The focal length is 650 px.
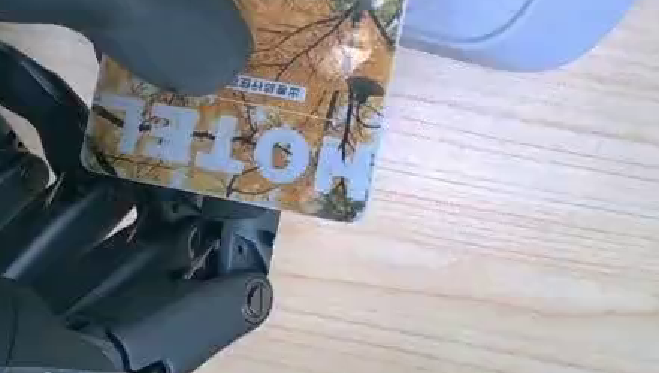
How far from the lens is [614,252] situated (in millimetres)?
201

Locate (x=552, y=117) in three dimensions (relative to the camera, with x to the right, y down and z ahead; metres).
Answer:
(0.056, -0.018, 0.177)

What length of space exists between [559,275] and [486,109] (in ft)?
0.203

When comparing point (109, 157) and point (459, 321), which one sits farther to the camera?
point (459, 321)

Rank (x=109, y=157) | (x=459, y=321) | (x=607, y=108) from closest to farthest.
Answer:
(x=109, y=157)
(x=607, y=108)
(x=459, y=321)

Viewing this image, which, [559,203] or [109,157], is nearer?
[109,157]

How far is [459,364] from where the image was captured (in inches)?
9.22

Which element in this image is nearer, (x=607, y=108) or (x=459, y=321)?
(x=607, y=108)

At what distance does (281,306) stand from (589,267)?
0.096 metres

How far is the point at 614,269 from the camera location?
204 mm

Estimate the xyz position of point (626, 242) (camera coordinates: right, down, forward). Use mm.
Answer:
(82, 15, 198)

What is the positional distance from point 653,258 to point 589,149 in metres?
0.043

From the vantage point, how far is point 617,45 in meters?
0.165

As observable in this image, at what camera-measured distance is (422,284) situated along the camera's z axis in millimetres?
215

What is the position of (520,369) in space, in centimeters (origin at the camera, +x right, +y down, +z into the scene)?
(6.3, 6.1, 23.2)

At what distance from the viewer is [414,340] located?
0.230 metres

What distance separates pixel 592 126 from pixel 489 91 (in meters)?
0.028

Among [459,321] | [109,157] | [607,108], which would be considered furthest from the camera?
[459,321]

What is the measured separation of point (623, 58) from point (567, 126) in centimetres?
2.1

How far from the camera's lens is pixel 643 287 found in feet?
0.680

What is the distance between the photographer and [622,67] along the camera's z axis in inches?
6.61

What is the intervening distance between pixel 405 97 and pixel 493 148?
0.092ft

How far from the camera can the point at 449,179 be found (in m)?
0.191
